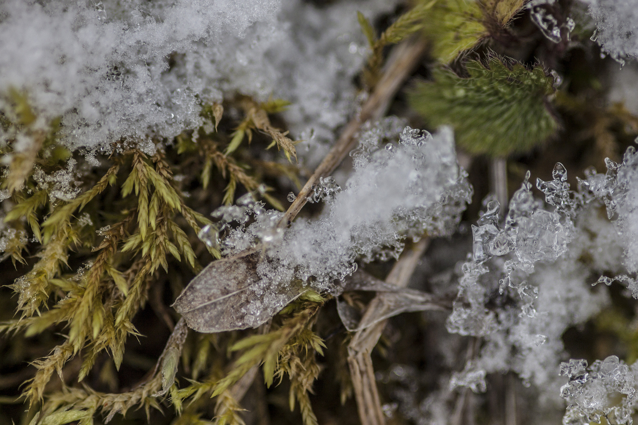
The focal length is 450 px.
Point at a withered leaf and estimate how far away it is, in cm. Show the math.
Pixel: (232, 295)
Edge pixels: (172, 306), (306, 286)
Apparent span = sqrt((306 - 172)**2 + (306 - 286)**2) = 135 px
Physical span ~ 1.3 cm
Depth = focal length * physical span / apparent span = 450 * 1.3 / 135 = 4.3 cm
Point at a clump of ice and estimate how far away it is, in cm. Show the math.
Pixel: (360, 210)
Edge pixels: (224, 252), (458, 166)
Apparent span = sqrt((458 - 224)**2 + (252 - 166)**2) = 249 px
Physical span ~ 2.4 cm
Depth = focal length * physical span / apparent span = 450 * 2.4 / 249 = 4.3 cm
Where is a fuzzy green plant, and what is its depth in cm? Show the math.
Pixel: (490, 106)
Edge pixels: (409, 96), (554, 115)
Apparent span = sqrt((554 - 409)**2 + (115 - 96)**2) = 146 px
Physical span ~ 1.5 cm
Depth = focal length * physical span / apparent span = 450 * 1.5 / 146 = 4.6 cm
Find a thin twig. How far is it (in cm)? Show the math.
Pixel: (366, 113)
Edge pixels: (281, 225), (422, 39)
Apparent span = sqrt((422 - 281)**2 + (225 - 39)**2) = 233 px
Physical span ~ 2.7 cm
Depth = focal length * physical span / apparent span = 450 * 2.7 / 233 = 5.2 cm
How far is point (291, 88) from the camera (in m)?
0.051
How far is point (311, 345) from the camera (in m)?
0.043
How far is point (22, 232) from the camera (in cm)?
4.3
